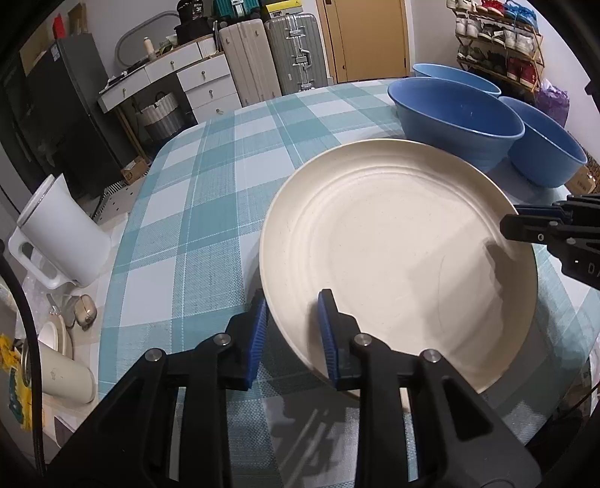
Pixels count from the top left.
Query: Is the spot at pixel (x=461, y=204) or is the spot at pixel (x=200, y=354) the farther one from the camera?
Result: The spot at pixel (x=461, y=204).
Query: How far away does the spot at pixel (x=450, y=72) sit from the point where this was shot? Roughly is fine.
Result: 33 cm.
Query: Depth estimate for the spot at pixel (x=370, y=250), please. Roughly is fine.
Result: 18 cm.
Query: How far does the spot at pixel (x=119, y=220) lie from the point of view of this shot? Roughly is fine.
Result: 53 cm.
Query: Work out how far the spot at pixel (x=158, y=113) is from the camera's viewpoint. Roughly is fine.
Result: 153 cm.
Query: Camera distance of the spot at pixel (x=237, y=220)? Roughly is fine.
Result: 27 cm.
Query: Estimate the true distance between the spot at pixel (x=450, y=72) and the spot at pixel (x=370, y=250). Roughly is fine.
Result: 51 cm.
